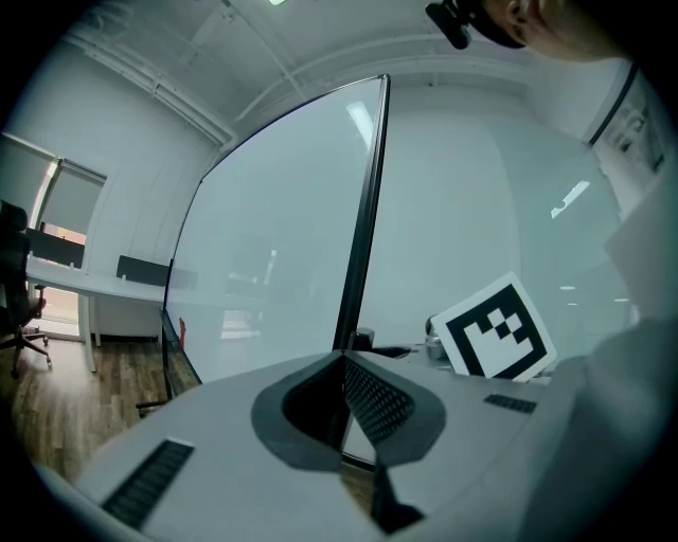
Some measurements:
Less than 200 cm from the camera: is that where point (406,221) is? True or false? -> True.
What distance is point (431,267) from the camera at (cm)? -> 82.2 cm.
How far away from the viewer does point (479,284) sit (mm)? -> 727 mm.
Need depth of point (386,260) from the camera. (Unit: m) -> 0.907 m.
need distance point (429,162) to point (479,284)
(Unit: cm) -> 87.8 cm.
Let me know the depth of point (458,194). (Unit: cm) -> 82.6 cm.
